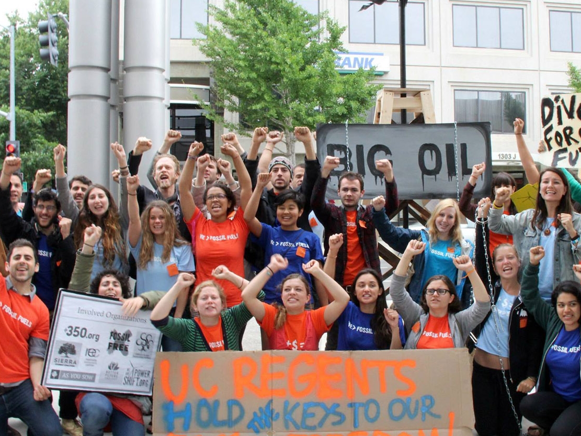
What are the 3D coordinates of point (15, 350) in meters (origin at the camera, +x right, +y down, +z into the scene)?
(-1.81, 0.88, 4.19)

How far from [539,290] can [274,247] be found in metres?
2.08

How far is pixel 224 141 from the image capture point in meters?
5.38

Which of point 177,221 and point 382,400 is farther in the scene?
point 177,221

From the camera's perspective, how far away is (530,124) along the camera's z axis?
28.2 metres

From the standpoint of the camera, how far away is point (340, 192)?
5216mm

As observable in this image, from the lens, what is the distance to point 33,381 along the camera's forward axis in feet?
13.8

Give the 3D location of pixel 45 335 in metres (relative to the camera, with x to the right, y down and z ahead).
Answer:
(-1.70, 0.81, 4.39)

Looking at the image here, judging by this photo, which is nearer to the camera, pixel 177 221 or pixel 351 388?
pixel 351 388

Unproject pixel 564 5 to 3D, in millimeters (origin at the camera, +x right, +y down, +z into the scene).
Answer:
(12800, -9918, 28828)

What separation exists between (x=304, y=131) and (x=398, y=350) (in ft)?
6.49

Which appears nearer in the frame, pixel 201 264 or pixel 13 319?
pixel 13 319

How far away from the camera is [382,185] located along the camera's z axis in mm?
6727

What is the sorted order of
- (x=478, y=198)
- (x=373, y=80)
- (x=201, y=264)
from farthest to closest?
(x=373, y=80), (x=478, y=198), (x=201, y=264)

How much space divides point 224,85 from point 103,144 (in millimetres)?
16016

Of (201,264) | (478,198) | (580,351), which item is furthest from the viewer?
(478,198)

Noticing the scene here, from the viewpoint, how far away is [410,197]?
6661 mm

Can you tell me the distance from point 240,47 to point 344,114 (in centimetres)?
440

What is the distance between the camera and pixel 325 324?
4.52 metres

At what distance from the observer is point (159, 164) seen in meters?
5.57

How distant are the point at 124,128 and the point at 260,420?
4286 millimetres

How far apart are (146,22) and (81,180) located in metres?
2.35

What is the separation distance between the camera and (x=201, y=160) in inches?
205
